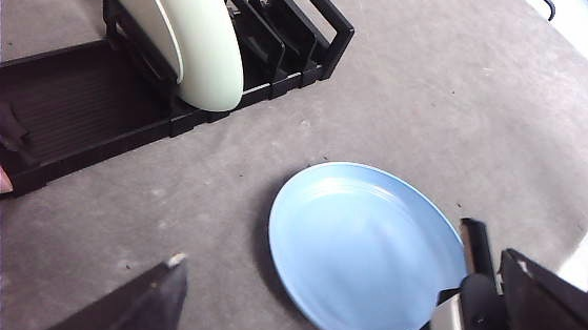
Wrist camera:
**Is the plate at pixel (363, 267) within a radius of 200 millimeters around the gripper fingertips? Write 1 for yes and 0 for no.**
0

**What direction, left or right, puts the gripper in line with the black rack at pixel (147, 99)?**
left

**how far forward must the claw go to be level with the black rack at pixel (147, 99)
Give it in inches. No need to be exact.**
13 inches

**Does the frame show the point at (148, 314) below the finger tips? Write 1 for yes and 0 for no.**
1

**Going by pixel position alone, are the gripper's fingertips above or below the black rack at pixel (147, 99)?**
below

